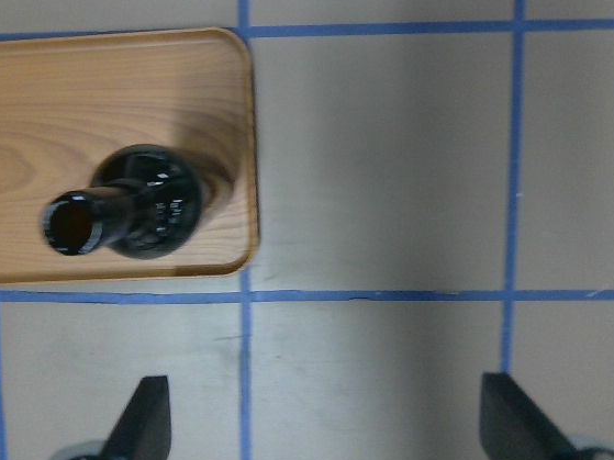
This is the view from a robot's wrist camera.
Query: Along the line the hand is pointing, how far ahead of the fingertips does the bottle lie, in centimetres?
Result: 12.1
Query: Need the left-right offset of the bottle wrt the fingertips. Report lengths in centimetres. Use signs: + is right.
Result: -8.9
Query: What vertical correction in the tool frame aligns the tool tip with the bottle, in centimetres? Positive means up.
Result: 4.3
